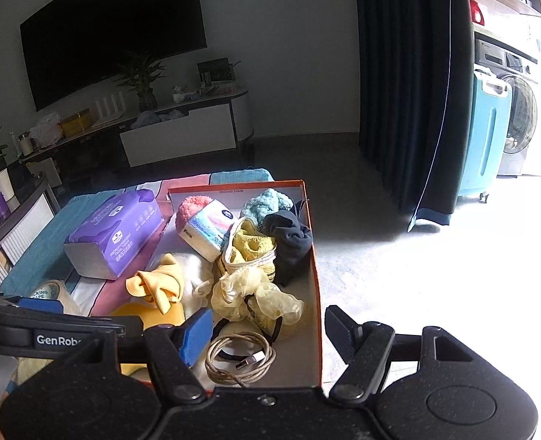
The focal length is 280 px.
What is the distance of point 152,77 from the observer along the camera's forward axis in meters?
1.330

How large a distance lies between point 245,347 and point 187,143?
49.69 inches

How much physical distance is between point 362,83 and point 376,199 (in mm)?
732

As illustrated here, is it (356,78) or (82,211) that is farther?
(356,78)

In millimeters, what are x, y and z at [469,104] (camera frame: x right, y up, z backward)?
(675, 413, -703)

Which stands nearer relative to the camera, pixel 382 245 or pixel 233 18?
pixel 382 245

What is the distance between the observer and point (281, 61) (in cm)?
149.0

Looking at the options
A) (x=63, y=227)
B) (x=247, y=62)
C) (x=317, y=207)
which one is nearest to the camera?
(x=63, y=227)

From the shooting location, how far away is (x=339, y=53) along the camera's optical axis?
4.753 feet

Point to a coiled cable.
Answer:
(242,358)

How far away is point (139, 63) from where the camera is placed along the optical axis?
1235mm

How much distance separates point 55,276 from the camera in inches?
14.62

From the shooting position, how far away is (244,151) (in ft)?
5.317

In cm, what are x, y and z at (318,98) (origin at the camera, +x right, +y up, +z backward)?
(30.3, 78.3, -163.0)

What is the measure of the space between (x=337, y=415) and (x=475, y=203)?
1520 mm

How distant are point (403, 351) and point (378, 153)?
1.508m

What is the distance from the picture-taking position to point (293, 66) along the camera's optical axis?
1.509m

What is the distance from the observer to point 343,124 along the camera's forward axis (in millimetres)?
1730
